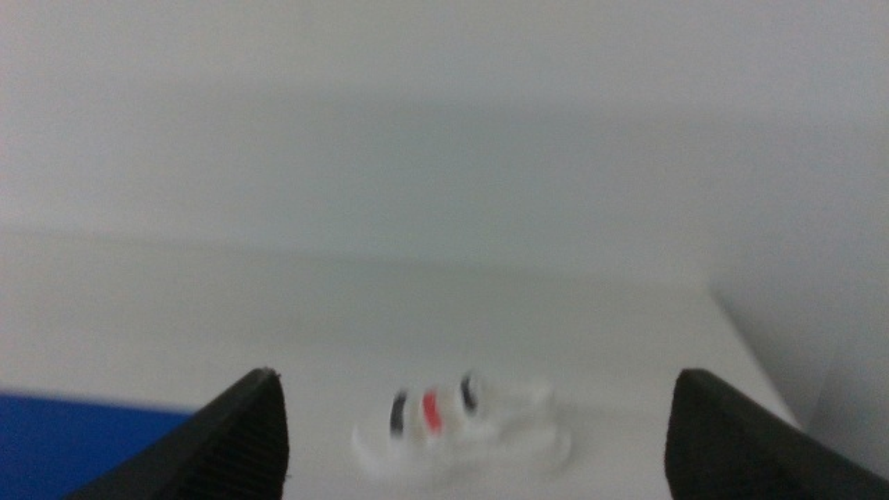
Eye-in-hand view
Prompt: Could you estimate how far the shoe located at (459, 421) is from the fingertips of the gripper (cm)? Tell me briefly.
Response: 27.3 centimetres from the fingertips.

